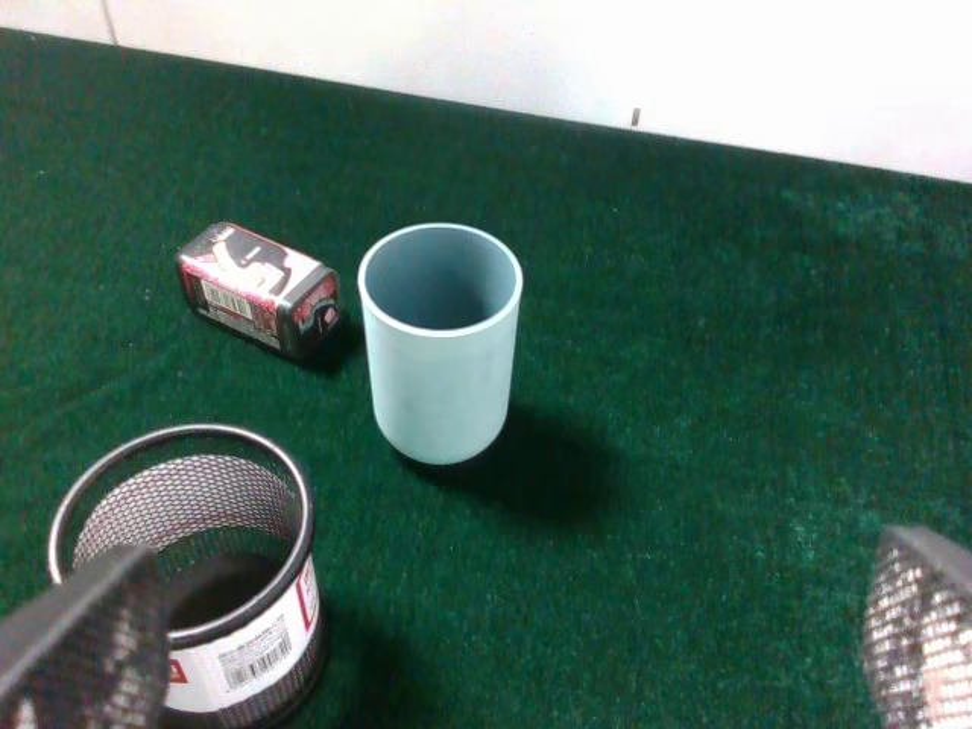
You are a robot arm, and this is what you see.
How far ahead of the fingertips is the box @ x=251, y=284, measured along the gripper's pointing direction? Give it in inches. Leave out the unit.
14.3

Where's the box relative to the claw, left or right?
left

